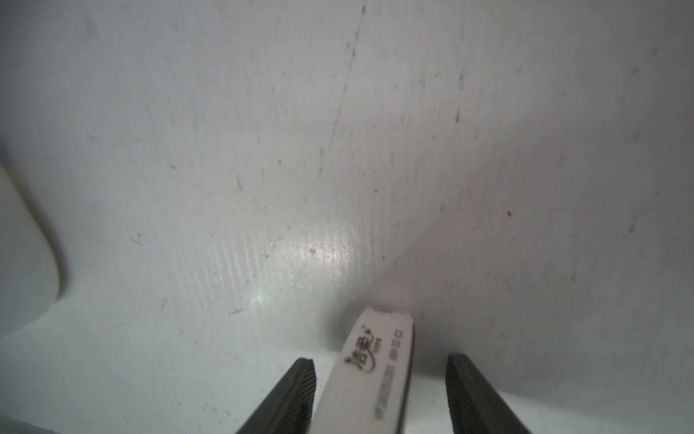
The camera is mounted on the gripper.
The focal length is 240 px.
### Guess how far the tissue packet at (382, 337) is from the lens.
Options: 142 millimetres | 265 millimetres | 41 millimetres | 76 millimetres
76 millimetres

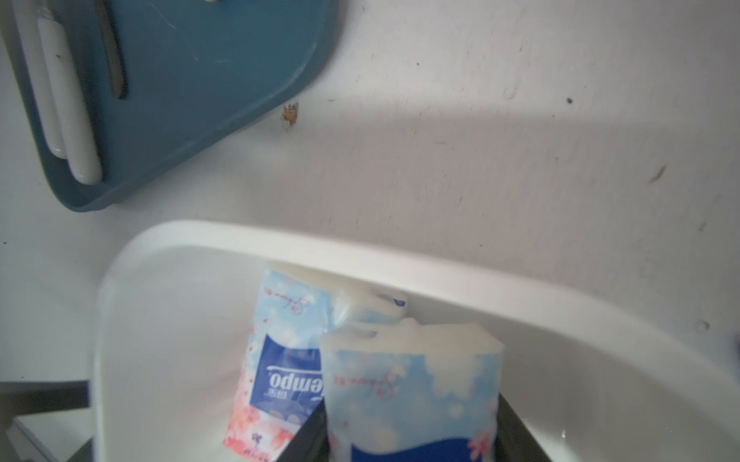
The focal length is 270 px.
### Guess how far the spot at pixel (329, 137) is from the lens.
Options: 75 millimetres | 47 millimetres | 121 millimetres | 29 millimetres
121 millimetres

